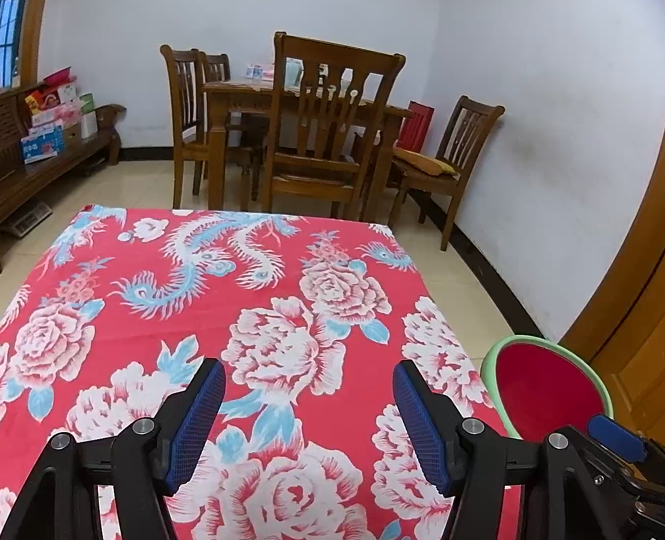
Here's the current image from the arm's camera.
How far apart are the spot at column 280, row 350 and the spot at column 60, row 277 in real space, point to point?
around 0.312 m

is the spot at column 386, row 278 nearer to camera compared to the spot at column 143, row 57
(Y/N)
Y

Guess how far the spot at column 537, row 370 is from the lens.
around 0.437 m

At what distance from the camera does the spot at column 280, row 350 appear?
around 0.295 m

How far back from the lens is the spot at column 60, row 277?
around 0.289 m

